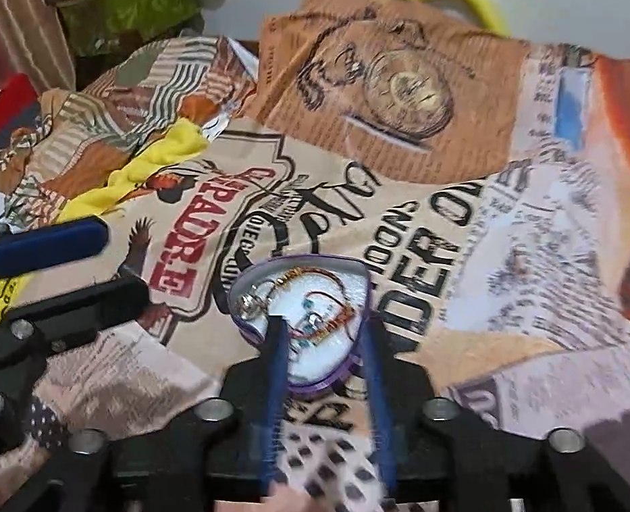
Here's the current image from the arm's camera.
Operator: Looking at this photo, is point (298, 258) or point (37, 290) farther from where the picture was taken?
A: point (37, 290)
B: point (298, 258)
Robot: A: point (37, 290)
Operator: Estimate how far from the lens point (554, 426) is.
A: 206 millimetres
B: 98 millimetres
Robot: A: 206 millimetres
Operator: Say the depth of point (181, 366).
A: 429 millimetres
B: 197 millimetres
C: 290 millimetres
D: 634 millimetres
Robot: C: 290 millimetres
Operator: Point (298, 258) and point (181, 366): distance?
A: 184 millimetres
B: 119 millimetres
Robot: B: 119 millimetres
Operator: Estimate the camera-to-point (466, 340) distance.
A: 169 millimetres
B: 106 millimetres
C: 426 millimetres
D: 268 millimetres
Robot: D: 268 millimetres
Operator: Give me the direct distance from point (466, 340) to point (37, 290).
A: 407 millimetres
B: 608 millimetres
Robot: A: 407 millimetres
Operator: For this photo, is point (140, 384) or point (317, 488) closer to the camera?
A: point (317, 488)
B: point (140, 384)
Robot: A: point (317, 488)
